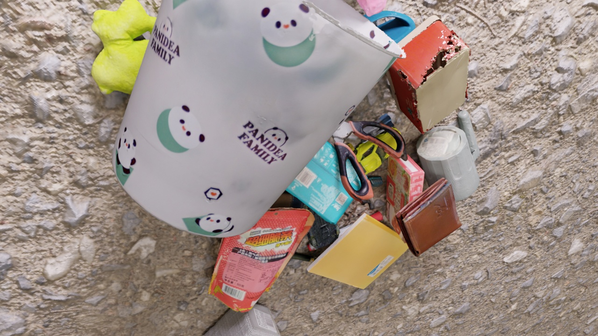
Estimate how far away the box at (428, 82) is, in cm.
56.7
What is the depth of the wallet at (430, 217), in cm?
69.6
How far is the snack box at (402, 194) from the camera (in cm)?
72.1
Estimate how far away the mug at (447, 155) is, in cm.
71.5
